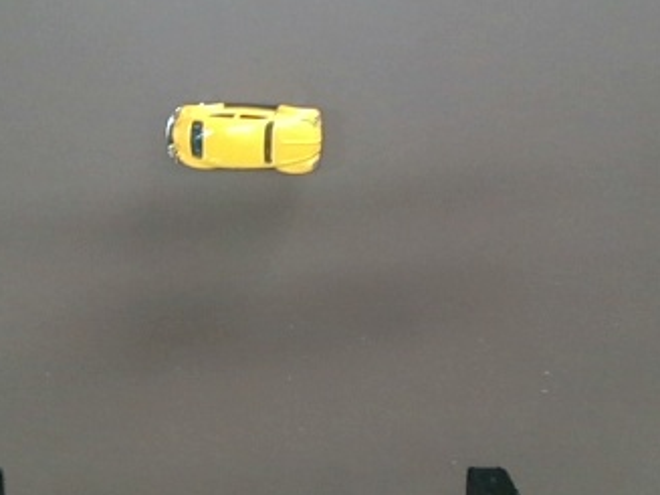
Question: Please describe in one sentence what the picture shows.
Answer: The picture shows a small yellow toy car, viewed from above, resting on a plain brownish-grey surface, with dark parts of a gripper visible at the bottom edge.

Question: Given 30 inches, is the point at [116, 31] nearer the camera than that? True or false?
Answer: True

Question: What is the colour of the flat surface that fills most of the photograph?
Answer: Brownish grey

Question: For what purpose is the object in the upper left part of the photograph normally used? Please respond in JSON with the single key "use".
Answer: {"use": "playing with or displaying as a collectible"}

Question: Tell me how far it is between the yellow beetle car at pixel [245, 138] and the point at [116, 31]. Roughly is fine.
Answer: 5 inches

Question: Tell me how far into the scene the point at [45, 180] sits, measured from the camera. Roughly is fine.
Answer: 22 inches

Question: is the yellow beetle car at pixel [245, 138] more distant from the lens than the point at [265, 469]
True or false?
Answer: False

